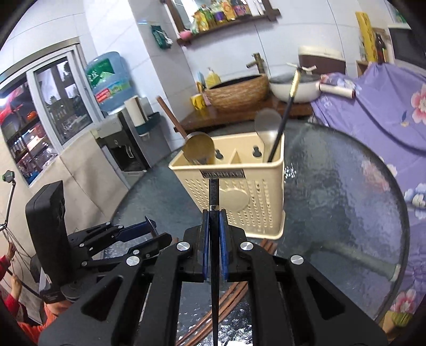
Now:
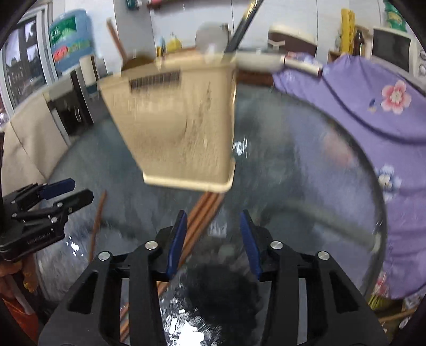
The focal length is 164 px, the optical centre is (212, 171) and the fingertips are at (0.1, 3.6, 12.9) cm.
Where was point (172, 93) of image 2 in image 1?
[237, 180]
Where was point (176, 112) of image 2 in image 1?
[240, 192]
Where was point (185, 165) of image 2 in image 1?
[246, 223]
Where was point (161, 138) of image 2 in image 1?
[227, 206]
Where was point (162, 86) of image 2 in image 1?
[229, 176]
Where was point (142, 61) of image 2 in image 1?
[203, 144]
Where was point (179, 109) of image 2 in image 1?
[242, 191]
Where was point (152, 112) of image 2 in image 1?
[221, 190]
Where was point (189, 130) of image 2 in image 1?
[250, 203]
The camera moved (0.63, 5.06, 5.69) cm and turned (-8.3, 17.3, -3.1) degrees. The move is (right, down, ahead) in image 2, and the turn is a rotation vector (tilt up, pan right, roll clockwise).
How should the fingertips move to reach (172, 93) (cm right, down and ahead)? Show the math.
In image 1: (237, 180)
Lens distortion: too large to triangulate
Estimated depth ≈ 12.5 cm
Right of the camera ≈ -3.4 cm
Down from the camera ≈ -6.6 cm
Offset = (right, down, depth) - fingertips = (-3.4, -6.6, 12.5) - (0.1, 3.6, 12.9) = (-3.5, -10.2, -0.4) cm
Is that point where the fingertips would close? no
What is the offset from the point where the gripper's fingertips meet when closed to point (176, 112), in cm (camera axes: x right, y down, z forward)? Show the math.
In image 1: (240, 192)
Lens distortion: too large to triangulate
Estimated depth ≈ 13.9 cm
Right of the camera ≈ -3.3 cm
Down from the camera ≈ -5.4 cm
Offset = (right, down, depth) - fingertips = (-3.3, -5.4, 13.9) - (0.1, 3.6, 12.9) = (-3.4, -9.0, 1.0) cm
Is that point where the fingertips would close? no
